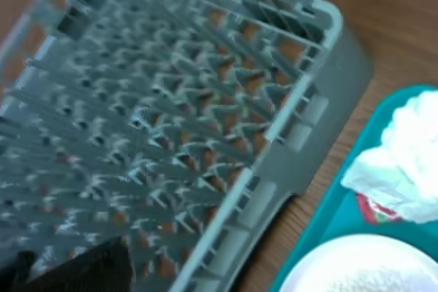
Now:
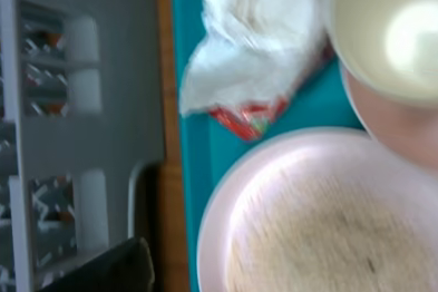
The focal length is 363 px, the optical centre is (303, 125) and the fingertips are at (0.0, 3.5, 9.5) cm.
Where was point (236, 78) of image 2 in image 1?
[388, 187]
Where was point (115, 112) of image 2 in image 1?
[303, 155]
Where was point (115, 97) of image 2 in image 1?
[308, 147]
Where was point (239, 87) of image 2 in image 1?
[389, 197]
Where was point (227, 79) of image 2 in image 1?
[380, 181]
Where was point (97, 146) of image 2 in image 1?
[283, 170]
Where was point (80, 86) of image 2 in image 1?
[299, 132]
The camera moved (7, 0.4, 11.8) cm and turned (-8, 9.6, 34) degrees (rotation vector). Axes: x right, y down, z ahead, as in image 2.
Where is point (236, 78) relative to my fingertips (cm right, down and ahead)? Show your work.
In image 1: (388, 187)
Lens distortion: small
Without the rotation = (388, 187) rotated by (8, -9.6, -34) degrees = (334, 99)
Parallax in x = 334 - 236 = 98 px
Pixels from centre = 334 - 303 = 31 px
Depth = (focal length * move right - pixels from centre * move ahead) / parallax = (363 * 7 - 31 * 11.8) / 98 = (2541 - 365.8) / 98 = 2175.2 / 98 = 22.2 cm
Right of the camera = (x - centre x) * depth / focal length = (236 - 303) * 22.2 / 363 = -4.1 cm
Down from the camera = (y - centre y) * depth / focal length = (78 - 125) * 22.2 / 363 = -2.9 cm
From the fingertips = (right, down, depth) - fingertips = (-4.1, -2.9, 22.2) - (0.0, 3.5, 9.5) = (-4.1, -6.4, 12.7) cm
Between the fingers? no
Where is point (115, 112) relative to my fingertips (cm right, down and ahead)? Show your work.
In image 1: (303, 155)
Lens distortion: small
Without the rotation = (303, 155) rotated by (8, -9.6, -34) degrees = (247, 120)
Parallax in x = 247 - 115 = 132 px
Pixels from centre = 247 - 303 = -56 px
Depth = (focal length * move right - pixels from centre * move ahead) / parallax = (363 * 7 - (-56) * 11.8) / 132 = (2541 - (-660.8)) / 132 = 3201.8 / 132 = 24.3 cm
Right of the camera = (x - centre x) * depth / focal length = (115 - 303) * 24.3 / 363 = -12.6 cm
Down from the camera = (y - centre y) * depth / focal length = (112 - 125) * 24.3 / 363 = -0.9 cm
From the fingertips = (right, down, depth) - fingertips = (-12.6, -0.9, 24.3) - (0.0, 3.5, 9.5) = (-12.6, -4.4, 14.8) cm
Between the fingers? no
